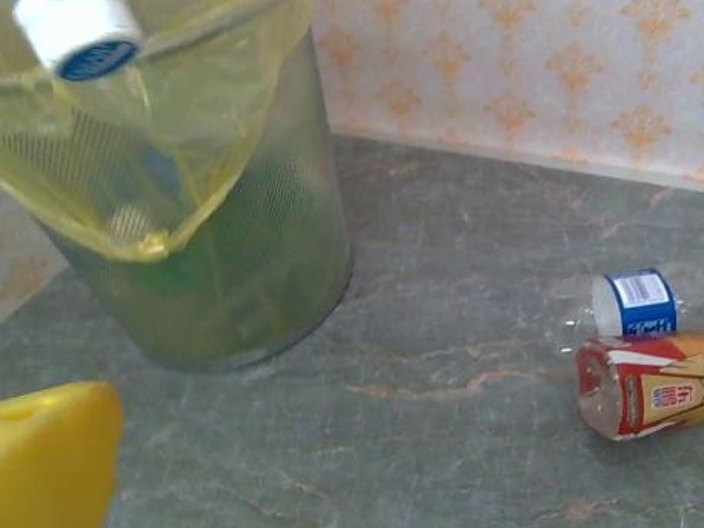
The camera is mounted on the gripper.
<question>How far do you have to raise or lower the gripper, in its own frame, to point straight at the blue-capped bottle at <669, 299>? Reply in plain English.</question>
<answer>The up/down offset of the blue-capped bottle at <669, 299> from the tool axis, in the end effector's frame, is 18.6 centimeters down.</answer>
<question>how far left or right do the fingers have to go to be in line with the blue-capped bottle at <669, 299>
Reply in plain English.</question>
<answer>Seen from the wrist camera, the blue-capped bottle at <669, 299> is offset from the fingertips by 17.4 centimeters to the right.</answer>
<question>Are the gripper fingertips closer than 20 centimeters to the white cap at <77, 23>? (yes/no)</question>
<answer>yes</answer>
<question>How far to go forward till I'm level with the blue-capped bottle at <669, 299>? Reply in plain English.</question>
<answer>The along-axis distance from the fingertips to the blue-capped bottle at <669, 299> works out to 28.1 centimeters.</answer>
